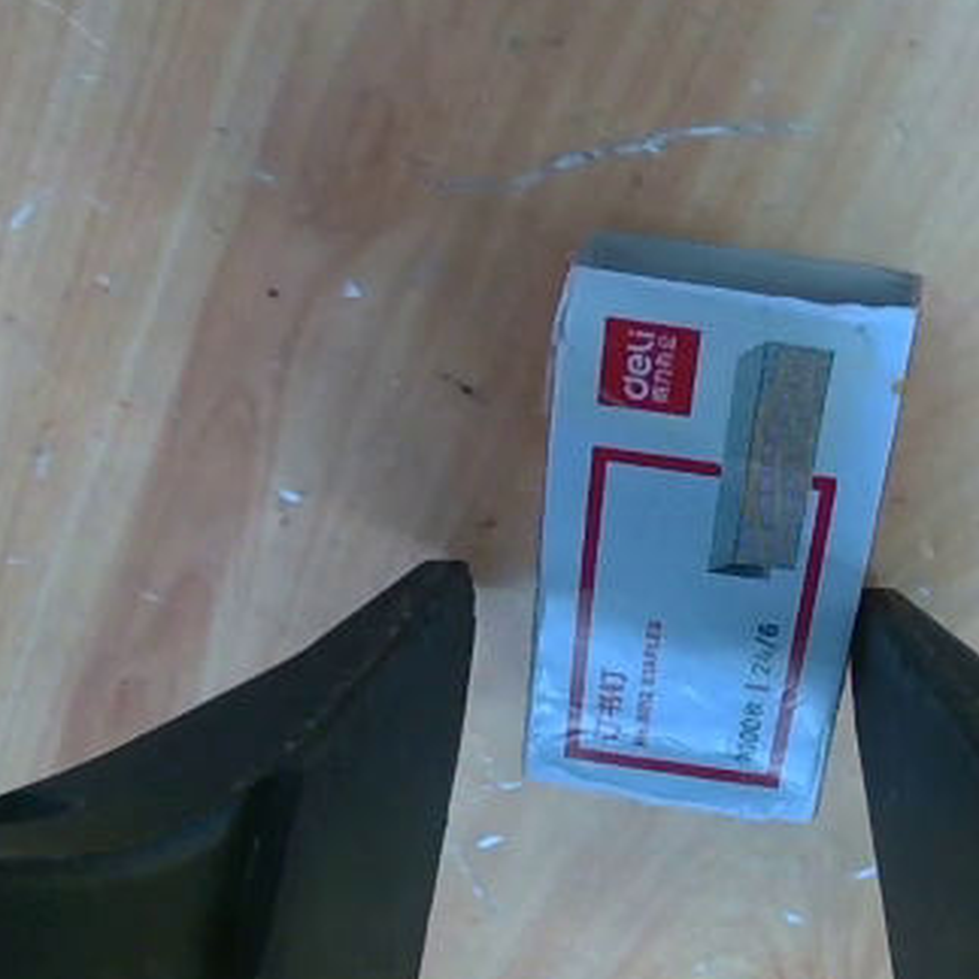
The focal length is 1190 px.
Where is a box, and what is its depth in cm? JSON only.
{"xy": [725, 383], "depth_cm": 12.4}
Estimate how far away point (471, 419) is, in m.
0.146
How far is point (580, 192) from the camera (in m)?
0.134
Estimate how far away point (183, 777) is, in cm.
8.1
